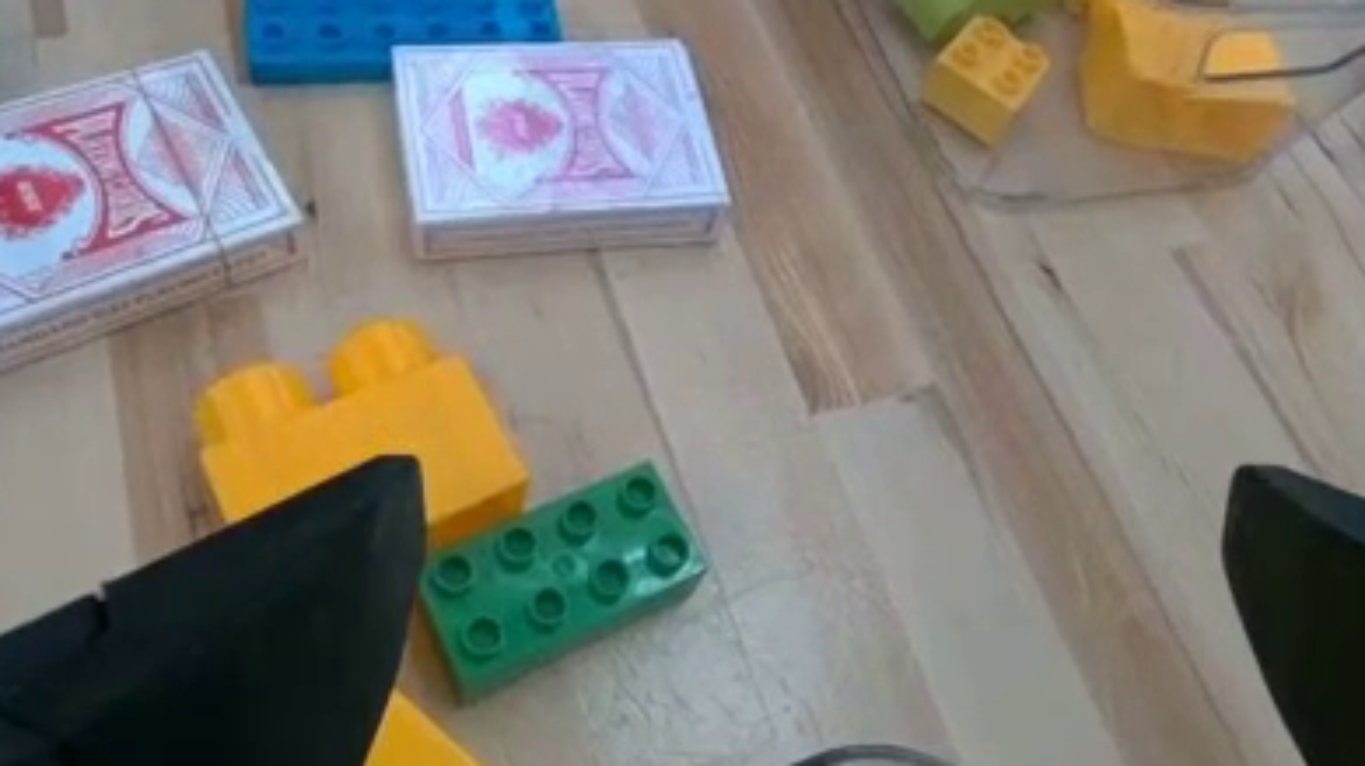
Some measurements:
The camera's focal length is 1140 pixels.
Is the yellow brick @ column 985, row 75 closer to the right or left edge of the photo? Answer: Right
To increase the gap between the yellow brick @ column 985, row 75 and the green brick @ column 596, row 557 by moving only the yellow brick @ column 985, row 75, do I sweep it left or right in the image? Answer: Right
